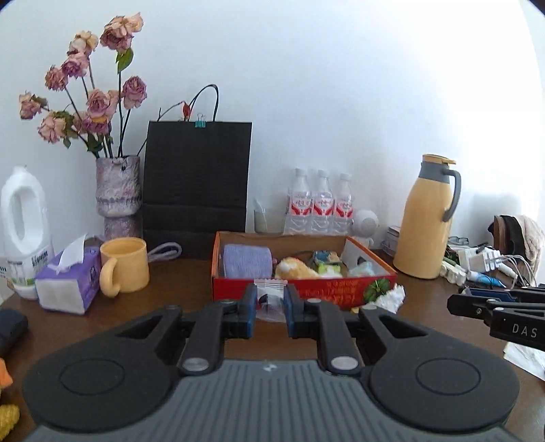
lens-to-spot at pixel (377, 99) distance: 65.0 centimetres
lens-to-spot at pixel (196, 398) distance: 4.5 centimetres
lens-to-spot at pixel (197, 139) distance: 53.8 centimetres
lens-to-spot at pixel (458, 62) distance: 61.8 centimetres
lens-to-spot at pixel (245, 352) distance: 31.3 centimetres
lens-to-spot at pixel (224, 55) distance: 57.5 centimetres
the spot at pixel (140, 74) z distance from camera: 55.6 centimetres
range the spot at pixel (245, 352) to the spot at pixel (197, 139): 45.4 centimetres
